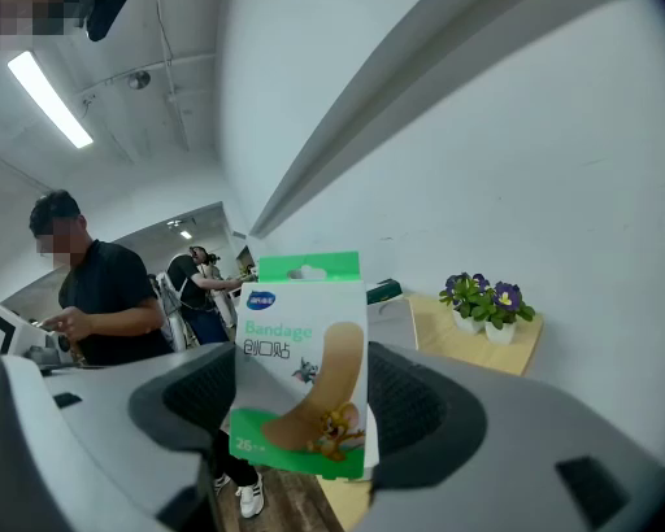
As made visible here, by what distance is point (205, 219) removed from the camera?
165.73 inches

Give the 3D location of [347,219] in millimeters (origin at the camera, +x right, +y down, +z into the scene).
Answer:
(77, -229, 962)

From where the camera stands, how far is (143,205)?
5.876 ft

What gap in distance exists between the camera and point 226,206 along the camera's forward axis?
235.8cm

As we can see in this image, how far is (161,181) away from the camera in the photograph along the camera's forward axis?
6.251ft

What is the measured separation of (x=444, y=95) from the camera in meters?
0.381

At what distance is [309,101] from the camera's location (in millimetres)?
556

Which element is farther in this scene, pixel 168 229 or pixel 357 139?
pixel 168 229

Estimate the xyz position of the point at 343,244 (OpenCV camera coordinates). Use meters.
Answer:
(0.062, -0.118, 1.081)

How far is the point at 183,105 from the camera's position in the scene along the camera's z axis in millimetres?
1320

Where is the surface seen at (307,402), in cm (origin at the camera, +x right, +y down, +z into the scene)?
(-1.0, 6.4, 8.2)

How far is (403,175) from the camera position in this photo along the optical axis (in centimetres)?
61.5

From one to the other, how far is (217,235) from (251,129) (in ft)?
13.386

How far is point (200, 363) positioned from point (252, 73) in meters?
1.314

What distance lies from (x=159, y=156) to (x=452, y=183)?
3.356 m

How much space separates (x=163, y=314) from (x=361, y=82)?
1.025 m

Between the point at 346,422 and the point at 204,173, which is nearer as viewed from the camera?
the point at 346,422

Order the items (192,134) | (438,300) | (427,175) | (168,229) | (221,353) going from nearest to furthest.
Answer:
1. (221,353)
2. (427,175)
3. (438,300)
4. (192,134)
5. (168,229)

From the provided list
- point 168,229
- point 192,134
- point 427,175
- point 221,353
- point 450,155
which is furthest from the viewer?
point 168,229

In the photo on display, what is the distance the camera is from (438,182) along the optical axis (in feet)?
1.747

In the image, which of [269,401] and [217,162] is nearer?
[269,401]

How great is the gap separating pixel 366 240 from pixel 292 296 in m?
0.846

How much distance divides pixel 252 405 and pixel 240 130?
1685 mm
